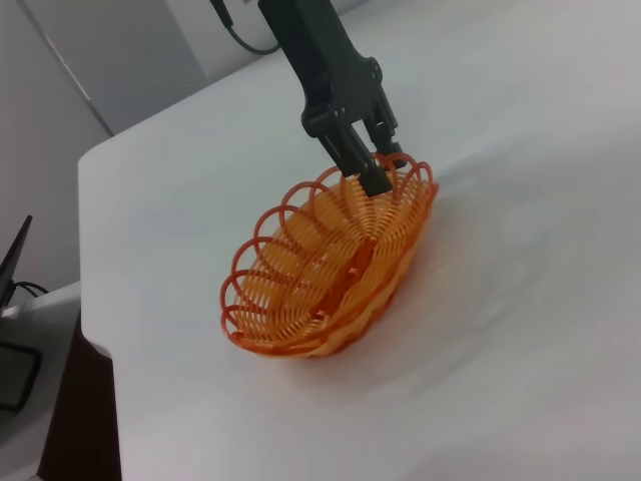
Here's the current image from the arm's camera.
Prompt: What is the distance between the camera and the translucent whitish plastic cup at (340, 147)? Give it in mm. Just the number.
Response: translucent whitish plastic cup not visible

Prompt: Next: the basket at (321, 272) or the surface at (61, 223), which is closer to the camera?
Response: basket at (321, 272)

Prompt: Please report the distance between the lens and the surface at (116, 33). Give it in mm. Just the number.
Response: 816

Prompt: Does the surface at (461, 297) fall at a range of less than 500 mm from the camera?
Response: yep

